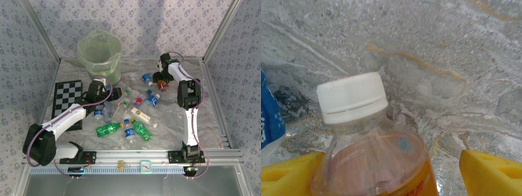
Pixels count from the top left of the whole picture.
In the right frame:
tool tip to the amber bottle located at [377, 161]: 1.3 in.
